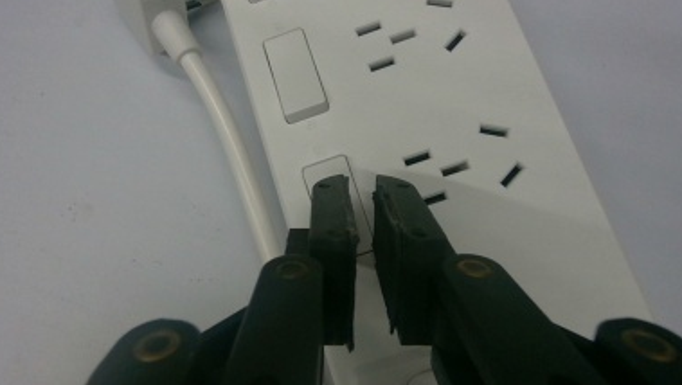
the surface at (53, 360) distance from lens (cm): 14.0
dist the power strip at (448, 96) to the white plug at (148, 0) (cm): 10.2
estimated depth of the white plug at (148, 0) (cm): 12.5
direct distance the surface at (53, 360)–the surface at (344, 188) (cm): 13.3
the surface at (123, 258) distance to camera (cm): 14.4
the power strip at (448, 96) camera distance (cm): 11.6
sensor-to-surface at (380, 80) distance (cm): 11.8
